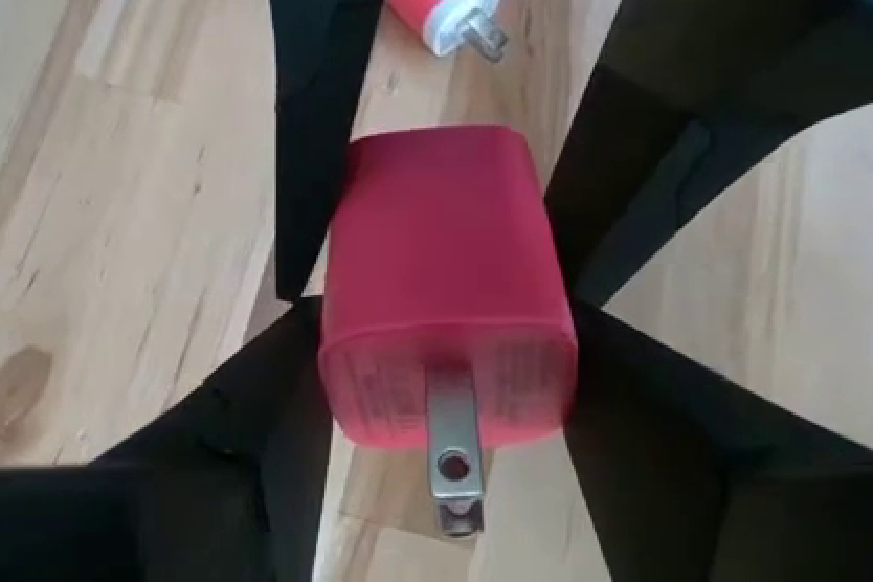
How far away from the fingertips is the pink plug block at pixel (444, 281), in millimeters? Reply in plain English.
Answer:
Right now, the pink plug block at pixel (444, 281) is 28 mm from the gripper tips.
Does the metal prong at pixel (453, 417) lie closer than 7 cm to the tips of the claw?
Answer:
yes
